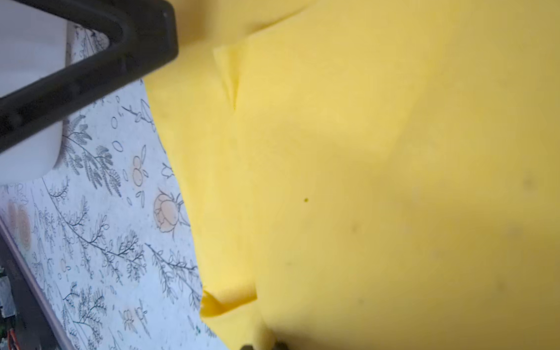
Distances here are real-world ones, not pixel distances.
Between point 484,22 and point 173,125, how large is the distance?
9.8 cm

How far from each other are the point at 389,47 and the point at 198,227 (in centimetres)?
8.5

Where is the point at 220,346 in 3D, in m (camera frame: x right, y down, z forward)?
(-0.023, 0.061, 0.125)

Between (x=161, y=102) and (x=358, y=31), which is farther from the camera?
(x=161, y=102)

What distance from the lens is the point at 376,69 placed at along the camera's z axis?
0.067 metres

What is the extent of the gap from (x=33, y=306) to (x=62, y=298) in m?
0.062

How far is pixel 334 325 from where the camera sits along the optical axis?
0.259ft

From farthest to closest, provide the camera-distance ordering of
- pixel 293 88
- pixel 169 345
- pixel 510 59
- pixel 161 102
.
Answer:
1. pixel 169 345
2. pixel 161 102
3. pixel 293 88
4. pixel 510 59

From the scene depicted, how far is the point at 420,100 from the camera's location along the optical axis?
0.204 feet

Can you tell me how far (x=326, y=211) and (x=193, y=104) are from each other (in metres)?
0.062

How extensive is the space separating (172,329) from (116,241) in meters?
0.057

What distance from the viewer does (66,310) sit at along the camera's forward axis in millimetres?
232

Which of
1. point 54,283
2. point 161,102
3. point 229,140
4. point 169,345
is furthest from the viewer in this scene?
point 54,283

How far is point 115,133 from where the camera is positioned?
6.50 inches

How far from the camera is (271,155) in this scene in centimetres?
8.5

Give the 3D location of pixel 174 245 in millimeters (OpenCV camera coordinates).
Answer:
(-45, 28, 139)

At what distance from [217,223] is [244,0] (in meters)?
0.065

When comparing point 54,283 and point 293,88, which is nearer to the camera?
point 293,88

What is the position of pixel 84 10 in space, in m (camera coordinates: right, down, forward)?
(-0.052, -0.041, 0.086)

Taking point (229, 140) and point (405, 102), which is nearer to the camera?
point (405, 102)

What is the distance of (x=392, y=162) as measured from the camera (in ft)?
0.217

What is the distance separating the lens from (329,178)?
0.247 ft

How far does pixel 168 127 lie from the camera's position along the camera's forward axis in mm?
124
